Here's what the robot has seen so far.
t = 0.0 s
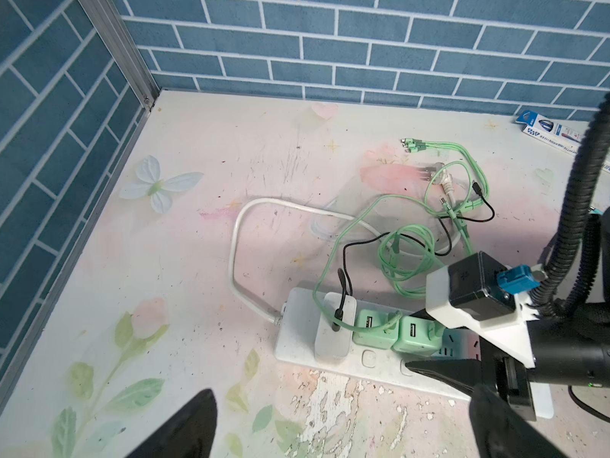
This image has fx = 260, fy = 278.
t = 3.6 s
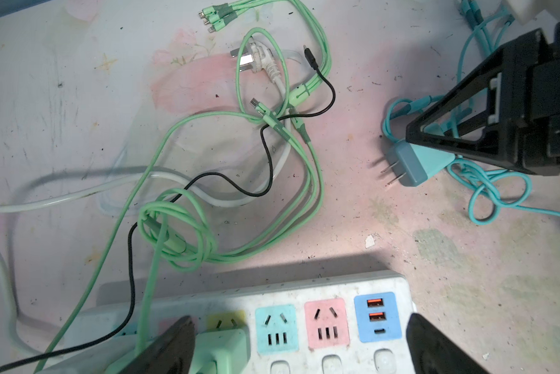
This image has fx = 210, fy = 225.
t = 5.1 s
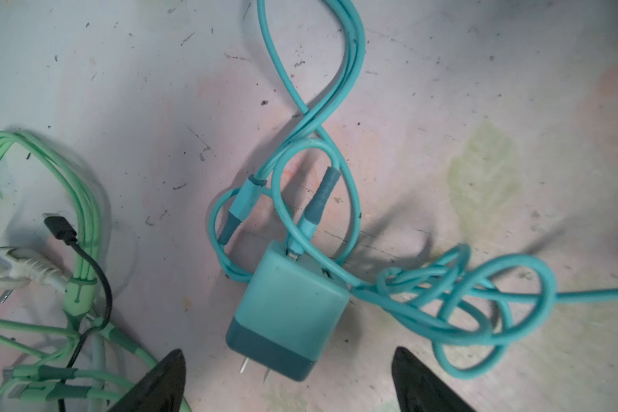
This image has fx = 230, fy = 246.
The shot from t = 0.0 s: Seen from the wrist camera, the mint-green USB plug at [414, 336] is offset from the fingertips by 73 mm to the right.
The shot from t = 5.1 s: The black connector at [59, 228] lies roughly 157 mm from the fingertips.
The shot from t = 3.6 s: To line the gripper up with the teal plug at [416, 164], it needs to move 110 mm to the right.
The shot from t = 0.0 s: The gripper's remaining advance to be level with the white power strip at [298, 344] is 157 mm.
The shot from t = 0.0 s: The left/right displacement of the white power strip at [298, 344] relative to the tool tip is 46 mm to the left.
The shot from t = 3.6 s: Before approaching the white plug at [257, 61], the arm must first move 42 mm to the left and 108 mm up.
